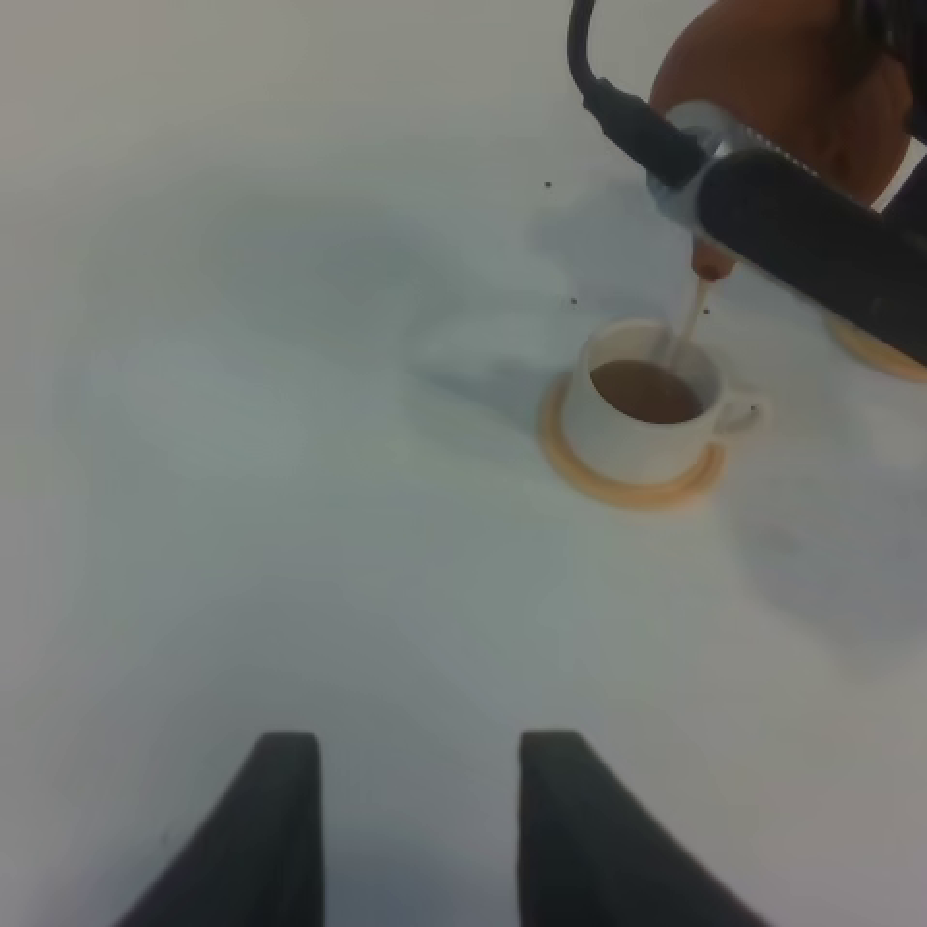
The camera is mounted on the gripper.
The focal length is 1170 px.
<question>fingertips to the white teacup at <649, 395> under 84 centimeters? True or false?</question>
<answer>True.</answer>
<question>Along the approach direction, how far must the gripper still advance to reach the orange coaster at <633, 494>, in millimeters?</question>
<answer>312 millimeters.</answer>
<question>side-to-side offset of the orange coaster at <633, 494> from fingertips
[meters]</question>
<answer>Right by 0.090 meters.</answer>
